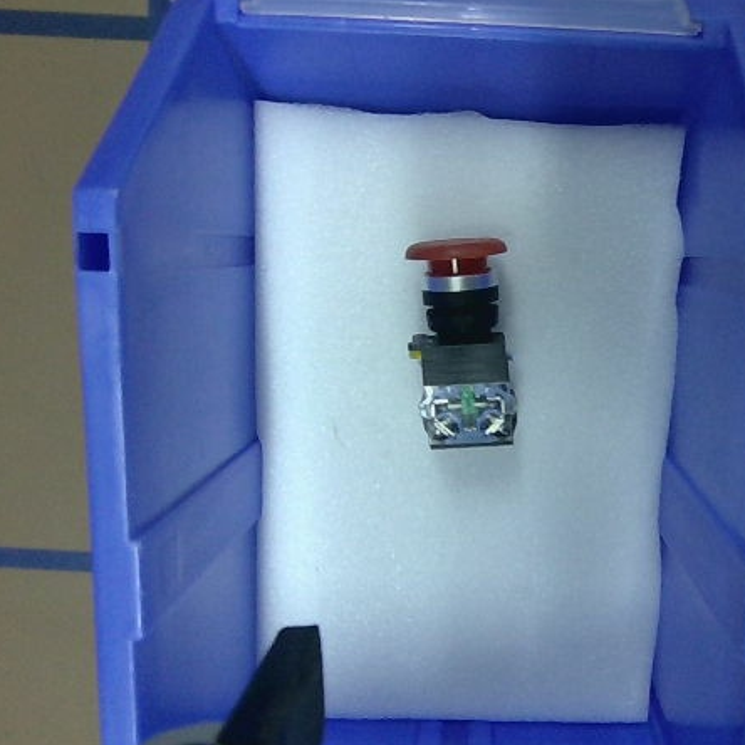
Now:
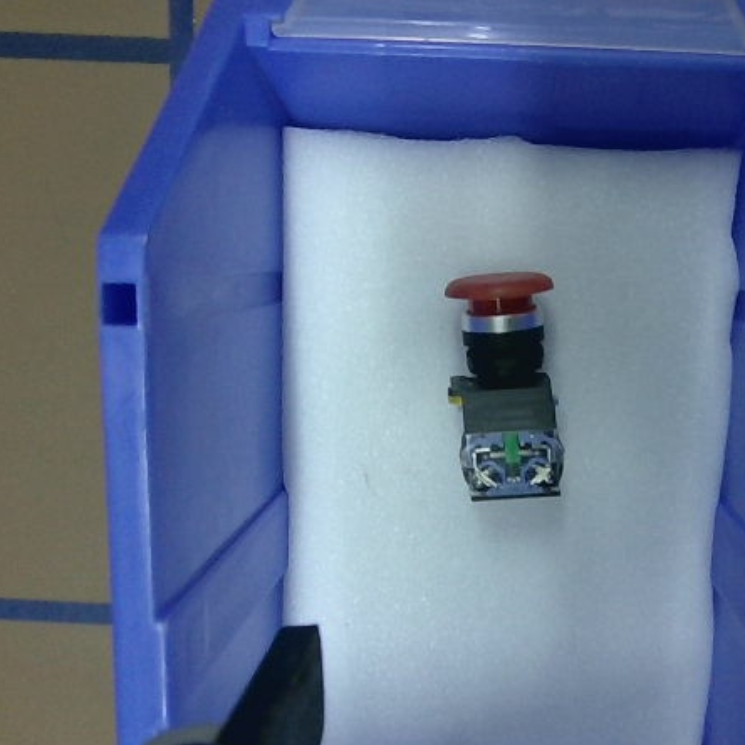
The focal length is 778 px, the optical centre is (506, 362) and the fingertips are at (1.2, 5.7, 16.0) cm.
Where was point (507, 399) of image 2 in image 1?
[463, 354]
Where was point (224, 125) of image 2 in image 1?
[196, 96]
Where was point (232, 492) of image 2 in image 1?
[205, 437]
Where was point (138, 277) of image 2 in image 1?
[110, 227]
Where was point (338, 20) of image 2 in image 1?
out of view
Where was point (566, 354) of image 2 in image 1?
[522, 316]
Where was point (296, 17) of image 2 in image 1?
out of view
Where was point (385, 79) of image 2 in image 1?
[348, 55]
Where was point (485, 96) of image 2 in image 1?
[445, 72]
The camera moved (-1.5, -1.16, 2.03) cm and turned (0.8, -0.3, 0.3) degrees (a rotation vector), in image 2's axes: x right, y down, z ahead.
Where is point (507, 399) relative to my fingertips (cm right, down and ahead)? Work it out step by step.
Match in image 1: (463, 354)
Lens distortion: small
Corrected for the turn = (463, 354) rotated by (-0.8, 0.3, -0.3) degrees = (467, 365)
Parallax in x = 467 - 507 = -40 px
Pixels from centre = 467 - 506 = -39 px
Depth = (focal length × move right - pixels from centre × move ahead) / parallax = (778 × (-1.5) - (-39) × 2.03) / (-40) = (-1167 - (-79.17)) / (-40) = -1087.83 / (-40) = 27.2 cm
Right of the camera = (x - centre x) × depth / focal length = (507 - 506) × 27.2 / 778 = 0.0 cm
Down from the camera = (y - centre y) × depth / focal length = (399 - 362) × 27.2 / 778 = 1.3 cm
From the fingertips = (right, down, depth) - fingertips = (0.0, 1.3, 27.2) - (1.2, 5.7, 16.0) = (-1.2, -4.4, 11.2) cm
Between the fingers? no
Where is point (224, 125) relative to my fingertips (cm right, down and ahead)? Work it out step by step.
Match in image 1: (196, 96)
Lens distortion: small
Corrected for the turn = (196, 96) rotated by (-0.8, 0.3, -0.3) degrees = (201, 110)
Parallax in x = 201 - 224 = -23 px
Pixels from centre = 201 - 506 = -305 px
Depth = (focal length × move right - pixels from centre × move ahead) / parallax = (778 × (-1.5) - (-305) × 2.03) / (-23) = (-1167 - (-619.15)) / (-23) = -547.85 / (-23) = 23.8 cm
Right of the camera = (x - centre x) × depth / focal length = (224 - 506) × 23.8 / 778 = -8.6 cm
Down from the camera = (y - centre y) × depth / focal length = (125 - 362) × 23.8 / 778 = -7.3 cm
From the fingertips = (right, down, depth) - fingertips = (-8.6, -7.3, 23.8) - (1.2, 5.7, 16.0) = (-9.8, -13.0, 7.8) cm
Between the fingers? no
